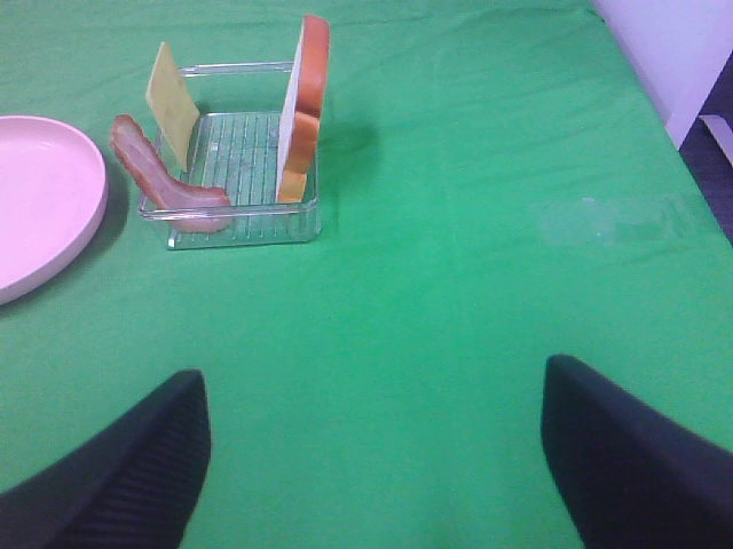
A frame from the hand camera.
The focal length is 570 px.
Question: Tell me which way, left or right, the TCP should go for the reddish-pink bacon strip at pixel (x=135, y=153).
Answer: left

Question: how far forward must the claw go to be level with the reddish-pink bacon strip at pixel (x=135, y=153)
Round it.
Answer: approx. 32 centimetres

